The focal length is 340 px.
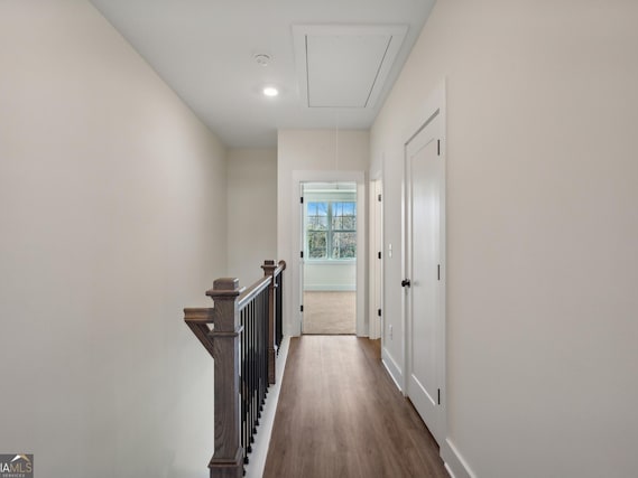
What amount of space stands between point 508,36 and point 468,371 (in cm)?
144

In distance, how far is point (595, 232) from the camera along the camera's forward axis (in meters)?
0.88

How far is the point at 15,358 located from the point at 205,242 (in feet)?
9.73

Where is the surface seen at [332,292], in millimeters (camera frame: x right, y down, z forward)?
(329, 1309, 8240)

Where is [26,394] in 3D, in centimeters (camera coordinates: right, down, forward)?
(-140, 75, 163)

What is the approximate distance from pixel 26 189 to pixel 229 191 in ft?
12.7

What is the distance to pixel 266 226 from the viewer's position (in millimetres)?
5481

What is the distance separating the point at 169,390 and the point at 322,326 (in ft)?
7.50

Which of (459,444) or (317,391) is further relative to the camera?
(317,391)

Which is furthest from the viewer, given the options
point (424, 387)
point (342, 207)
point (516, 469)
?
point (342, 207)

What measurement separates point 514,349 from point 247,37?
2484 mm

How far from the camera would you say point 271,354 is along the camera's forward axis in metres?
2.90

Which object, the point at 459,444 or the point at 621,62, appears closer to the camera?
the point at 621,62

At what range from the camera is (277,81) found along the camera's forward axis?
3045 millimetres

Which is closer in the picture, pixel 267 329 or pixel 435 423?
pixel 435 423

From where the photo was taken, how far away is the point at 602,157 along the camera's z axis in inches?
33.8

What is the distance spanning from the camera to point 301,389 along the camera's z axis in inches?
110

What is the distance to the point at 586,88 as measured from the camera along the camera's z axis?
0.91 m

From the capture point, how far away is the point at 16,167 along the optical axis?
1.59m

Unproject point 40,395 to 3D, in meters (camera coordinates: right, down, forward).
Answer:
(-1.40, 0.79, 1.71)

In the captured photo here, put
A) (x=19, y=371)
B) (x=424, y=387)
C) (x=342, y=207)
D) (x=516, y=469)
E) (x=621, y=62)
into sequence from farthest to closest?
(x=342, y=207)
(x=424, y=387)
(x=19, y=371)
(x=516, y=469)
(x=621, y=62)

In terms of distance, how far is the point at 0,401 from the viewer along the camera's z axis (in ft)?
4.94

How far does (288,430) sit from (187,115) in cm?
329
